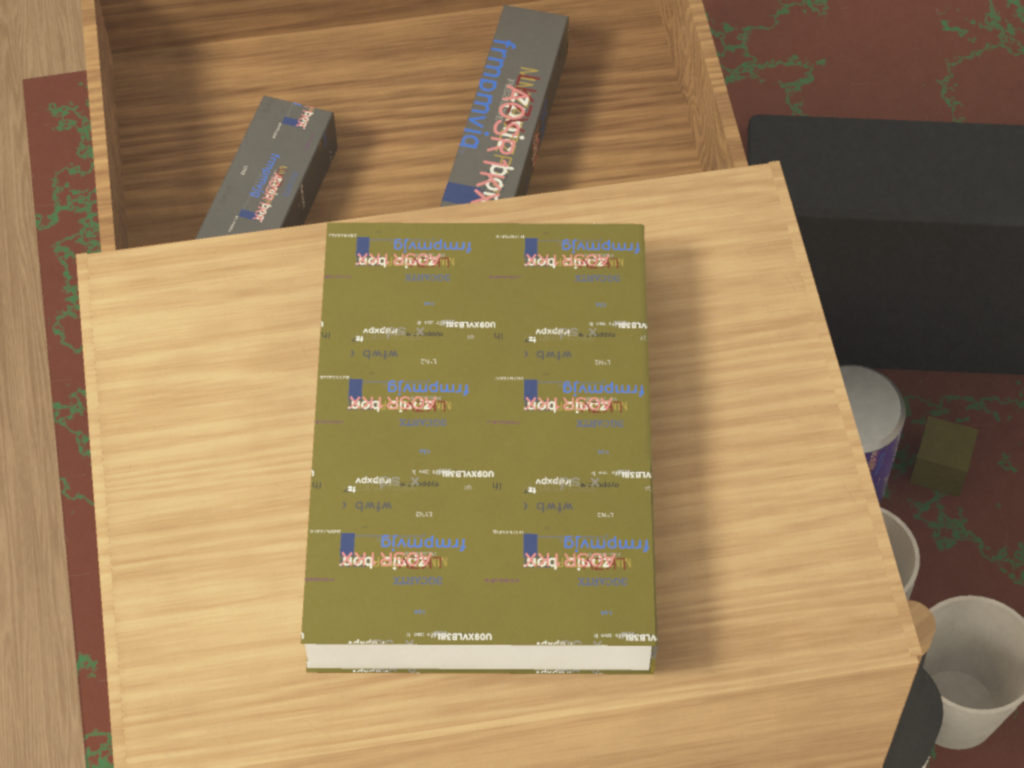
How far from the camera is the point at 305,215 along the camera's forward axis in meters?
1.36

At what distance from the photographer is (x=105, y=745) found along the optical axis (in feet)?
5.11

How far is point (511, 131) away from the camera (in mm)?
1356

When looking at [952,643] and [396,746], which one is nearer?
[396,746]

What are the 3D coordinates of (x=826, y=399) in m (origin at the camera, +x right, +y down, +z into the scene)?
(0.165, 0.008, 1.165)

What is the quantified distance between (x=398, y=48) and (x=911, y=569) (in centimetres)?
51.0

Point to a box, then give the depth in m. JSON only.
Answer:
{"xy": [510, 108], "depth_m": 1.366}

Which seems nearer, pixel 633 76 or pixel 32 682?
pixel 633 76

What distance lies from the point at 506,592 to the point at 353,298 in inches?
7.46

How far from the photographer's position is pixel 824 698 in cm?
110.2

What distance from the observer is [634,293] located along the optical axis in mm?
1161

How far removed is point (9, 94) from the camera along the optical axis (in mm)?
3011

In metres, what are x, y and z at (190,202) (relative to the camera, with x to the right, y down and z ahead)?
(-0.199, -0.112, 1.372)

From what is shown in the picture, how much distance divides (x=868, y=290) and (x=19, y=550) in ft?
4.45

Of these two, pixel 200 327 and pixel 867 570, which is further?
pixel 200 327

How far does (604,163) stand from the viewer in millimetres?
1388

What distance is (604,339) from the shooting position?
1.15 m

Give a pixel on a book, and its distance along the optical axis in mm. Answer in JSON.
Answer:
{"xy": [482, 452], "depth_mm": 1109}

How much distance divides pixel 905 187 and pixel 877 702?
76.7 cm
